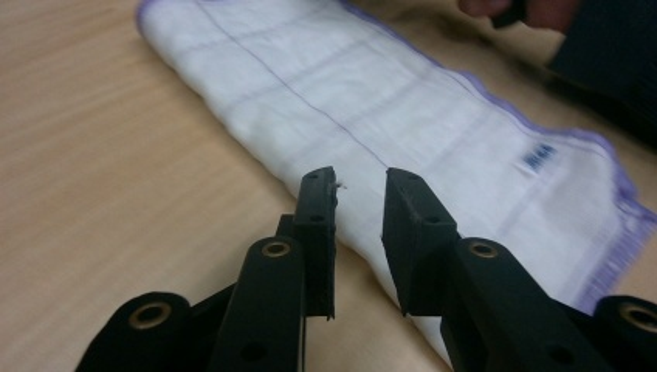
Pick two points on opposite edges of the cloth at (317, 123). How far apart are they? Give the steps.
True span ≈ 28.5 cm
Edges: (141, 31), (616, 280)
Span in pixels = sqrt((616 - 141)^2 + (280 - 31)^2) = 536 px
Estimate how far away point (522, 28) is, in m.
0.269
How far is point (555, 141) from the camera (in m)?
0.200
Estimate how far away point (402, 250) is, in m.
0.084
